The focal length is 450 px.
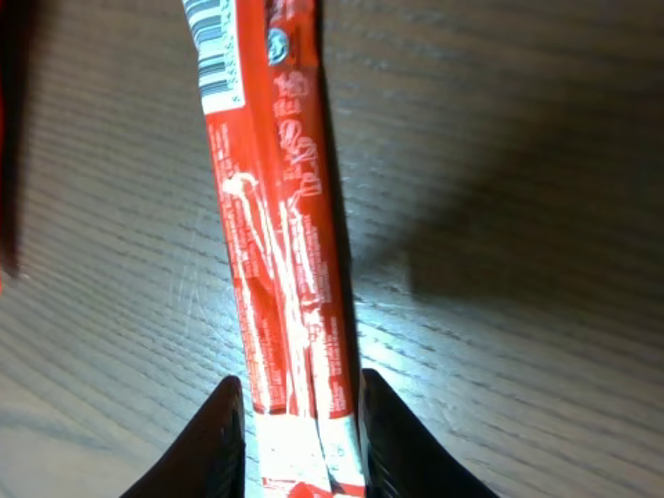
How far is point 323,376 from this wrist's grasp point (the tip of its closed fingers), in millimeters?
18

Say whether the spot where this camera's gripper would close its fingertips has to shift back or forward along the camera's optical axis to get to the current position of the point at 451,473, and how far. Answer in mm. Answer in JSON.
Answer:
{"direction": "back", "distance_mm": 36}

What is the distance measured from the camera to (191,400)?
0.482ft

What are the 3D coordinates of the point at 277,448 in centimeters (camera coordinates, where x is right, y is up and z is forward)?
(-1.5, -5.2, 11.7)

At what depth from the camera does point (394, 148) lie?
0.356 feet

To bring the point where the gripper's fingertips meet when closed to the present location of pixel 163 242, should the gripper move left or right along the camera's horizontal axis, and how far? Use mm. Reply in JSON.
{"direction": "left", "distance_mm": 43}

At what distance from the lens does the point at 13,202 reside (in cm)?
14.9

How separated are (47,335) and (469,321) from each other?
0.150m

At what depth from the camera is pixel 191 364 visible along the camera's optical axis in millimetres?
143

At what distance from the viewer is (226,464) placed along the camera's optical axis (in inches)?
2.83

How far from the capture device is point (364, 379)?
0.089 meters

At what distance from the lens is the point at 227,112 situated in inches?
4.00

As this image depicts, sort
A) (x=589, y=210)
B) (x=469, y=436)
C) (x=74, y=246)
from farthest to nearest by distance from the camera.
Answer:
(x=74, y=246) > (x=469, y=436) > (x=589, y=210)

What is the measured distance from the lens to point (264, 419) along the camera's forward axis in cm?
11.5

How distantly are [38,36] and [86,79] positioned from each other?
0.86 inches

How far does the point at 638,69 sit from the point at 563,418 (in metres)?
0.079

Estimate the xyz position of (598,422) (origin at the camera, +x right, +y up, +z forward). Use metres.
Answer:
(0.062, -0.041, 0.111)

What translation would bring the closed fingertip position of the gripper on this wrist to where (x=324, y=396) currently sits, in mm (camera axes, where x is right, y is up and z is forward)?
(7, -2, 17)

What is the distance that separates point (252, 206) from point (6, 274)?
120 mm

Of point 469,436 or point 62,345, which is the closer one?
point 469,436

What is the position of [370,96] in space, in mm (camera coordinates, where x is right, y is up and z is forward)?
(9, 36, 107)

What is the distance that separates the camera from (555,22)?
0.094 meters

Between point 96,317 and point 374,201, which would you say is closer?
point 374,201

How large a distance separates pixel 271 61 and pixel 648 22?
73 millimetres

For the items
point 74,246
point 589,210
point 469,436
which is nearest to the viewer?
point 589,210

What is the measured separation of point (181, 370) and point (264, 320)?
0.054 m

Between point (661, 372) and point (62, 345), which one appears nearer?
point (661, 372)
